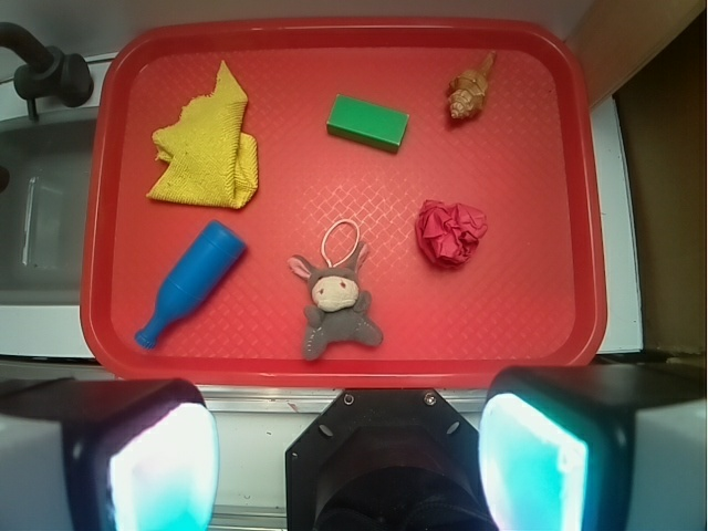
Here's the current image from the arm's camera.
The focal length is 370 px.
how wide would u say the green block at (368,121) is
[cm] 4 centimetres
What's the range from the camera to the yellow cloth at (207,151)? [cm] 31 centimetres
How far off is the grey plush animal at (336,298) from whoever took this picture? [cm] 28 centimetres
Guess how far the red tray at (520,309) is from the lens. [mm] 304 millimetres
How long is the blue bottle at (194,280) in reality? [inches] 5 inches
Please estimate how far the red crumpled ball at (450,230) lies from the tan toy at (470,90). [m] 0.13 metres
